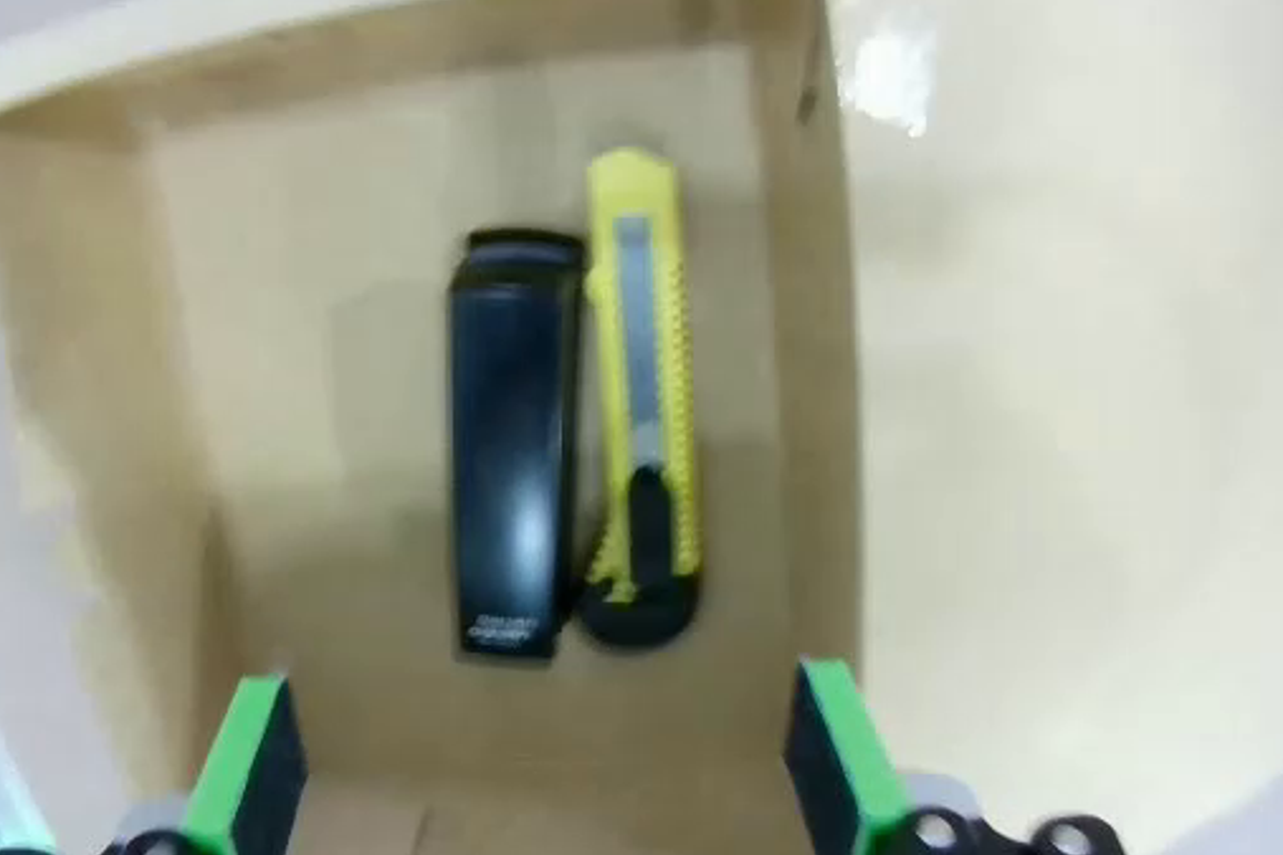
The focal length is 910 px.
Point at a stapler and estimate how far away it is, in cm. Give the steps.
Position in the image: (509, 449)
Endpoints: (516, 231), (516, 658)
Size in the image = 658 - 231 = 427 px
Real size ~ 11.8 cm
Depth = focal length * real size / size in the image = 910 * 11.8 / 427 = 25.1 cm
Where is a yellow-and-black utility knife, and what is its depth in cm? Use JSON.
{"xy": [638, 398], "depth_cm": 25.4}
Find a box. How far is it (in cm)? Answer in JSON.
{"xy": [79, 385], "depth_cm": 22.0}
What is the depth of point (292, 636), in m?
0.295
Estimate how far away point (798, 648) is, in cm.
26.6
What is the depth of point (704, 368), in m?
0.259
